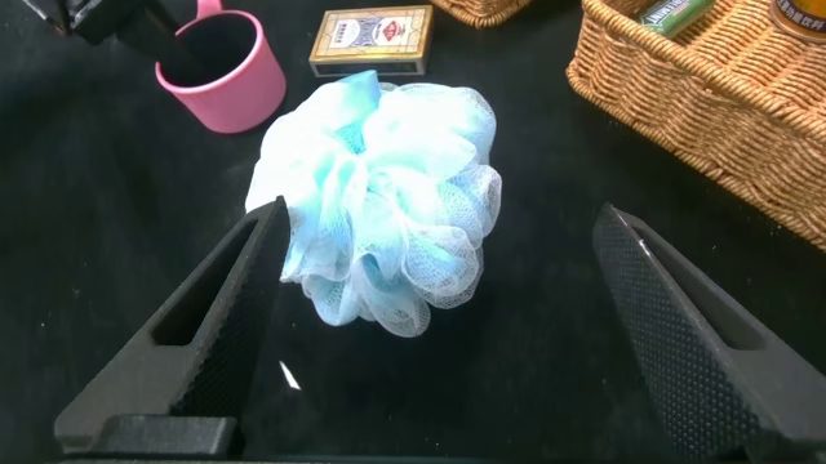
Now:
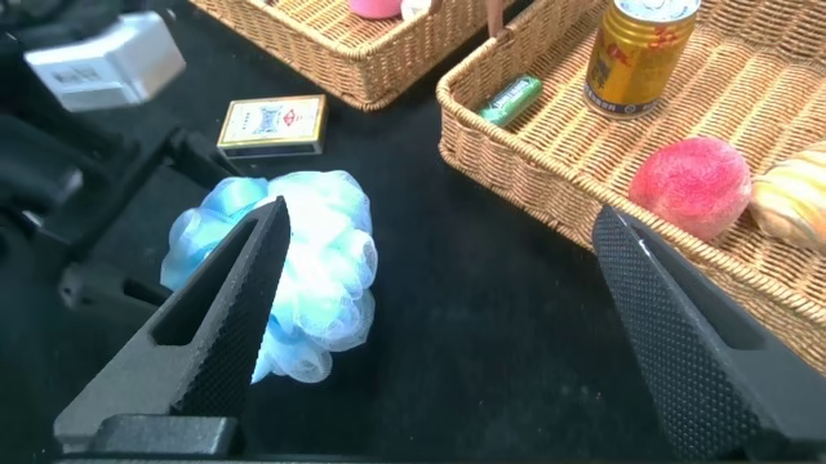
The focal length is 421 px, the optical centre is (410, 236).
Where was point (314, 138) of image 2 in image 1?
[417, 55]
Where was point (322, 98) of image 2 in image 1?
[428, 9]
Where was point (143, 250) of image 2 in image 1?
[231, 172]
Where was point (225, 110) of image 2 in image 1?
[319, 21]
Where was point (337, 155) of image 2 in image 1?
[442, 76]
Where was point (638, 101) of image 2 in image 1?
out of view
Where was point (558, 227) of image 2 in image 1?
[721, 178]
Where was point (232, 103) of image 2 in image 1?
[327, 14]
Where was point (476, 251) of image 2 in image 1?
[609, 202]
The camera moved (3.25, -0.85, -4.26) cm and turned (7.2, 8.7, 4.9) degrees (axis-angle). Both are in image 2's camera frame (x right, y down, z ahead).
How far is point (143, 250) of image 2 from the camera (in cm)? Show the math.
Same point in image 1: (231, 172)
Lens distortion: small
Without the rotation = (231, 172) rotated by (-7.2, -8.7, -4.9) degrees = (149, 242)
Disparity in y = 242 - 250 = -8 px, too small to triangulate
Depth ≈ 35.4 cm
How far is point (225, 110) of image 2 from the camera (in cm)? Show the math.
Same point in image 1: (319, 21)
Lens distortion: small
Without the rotation = (319, 21) rotated by (-7.2, -8.7, -4.9) degrees = (240, 87)
Disparity in y = 87 - 110 = -23 px
Pixels from centre = 87 - 236 = -149 px
Depth = (focal length * move down - pixels from centre * move ahead) / disparity = (421 * (-0.85) - (-149) * (-4.26)) / (-23) = (-357.85 - 634.74) / (-23) = -992.59 / (-23) = 43.2 cm
